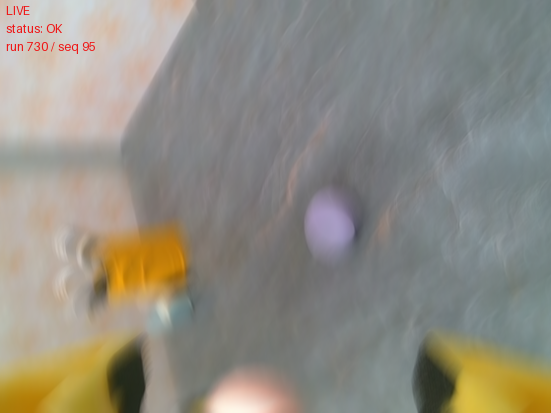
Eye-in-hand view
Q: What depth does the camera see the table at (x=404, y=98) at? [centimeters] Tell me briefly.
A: About 27.4 centimetres from the camera.
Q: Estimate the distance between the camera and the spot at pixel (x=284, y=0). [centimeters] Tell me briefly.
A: 36.2 centimetres or so.
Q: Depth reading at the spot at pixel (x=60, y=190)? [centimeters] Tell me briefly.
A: It's 75.7 centimetres away.
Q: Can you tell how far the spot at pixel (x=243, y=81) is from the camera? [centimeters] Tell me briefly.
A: Approximately 42.8 centimetres.
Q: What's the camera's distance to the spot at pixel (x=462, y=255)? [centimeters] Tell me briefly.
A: Roughly 25.2 centimetres from the viewpoint.
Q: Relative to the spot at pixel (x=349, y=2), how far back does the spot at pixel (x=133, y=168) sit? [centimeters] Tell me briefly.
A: Depth difference is 43.7 centimetres.
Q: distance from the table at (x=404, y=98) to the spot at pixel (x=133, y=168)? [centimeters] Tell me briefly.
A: Roughly 59.2 centimetres.
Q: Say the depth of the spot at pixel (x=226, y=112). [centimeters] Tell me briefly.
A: That's 46.1 centimetres.
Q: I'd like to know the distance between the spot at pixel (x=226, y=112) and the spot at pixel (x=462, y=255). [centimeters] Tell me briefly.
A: 31.2 centimetres or so.
